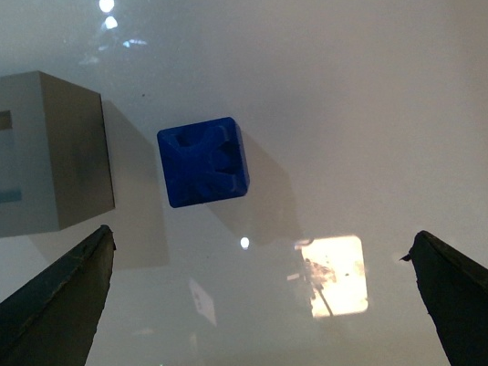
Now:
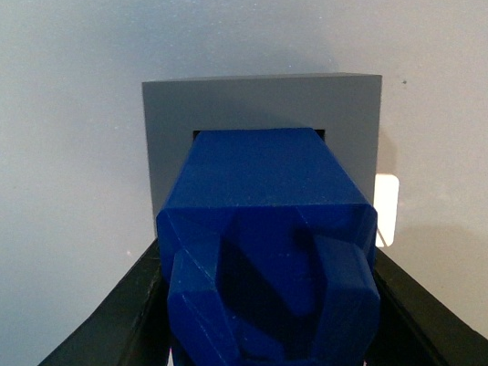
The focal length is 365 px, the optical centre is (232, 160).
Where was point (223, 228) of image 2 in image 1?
moved
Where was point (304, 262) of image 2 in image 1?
moved
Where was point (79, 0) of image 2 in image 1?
out of view
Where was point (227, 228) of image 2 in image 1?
moved
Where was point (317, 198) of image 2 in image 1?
on the gripper
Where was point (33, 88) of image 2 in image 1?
out of view
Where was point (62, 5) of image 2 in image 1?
out of view
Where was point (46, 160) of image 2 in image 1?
out of view
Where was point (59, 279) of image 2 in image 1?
out of view
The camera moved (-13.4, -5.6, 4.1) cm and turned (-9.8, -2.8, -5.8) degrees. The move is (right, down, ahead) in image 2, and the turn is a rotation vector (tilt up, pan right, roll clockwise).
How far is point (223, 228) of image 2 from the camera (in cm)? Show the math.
Match in image 1: it moved, so can't triangulate
Depth ~ 7.3 cm
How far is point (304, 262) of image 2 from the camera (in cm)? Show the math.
Match in image 1: it moved, so can't triangulate
Depth ~ 7.3 cm
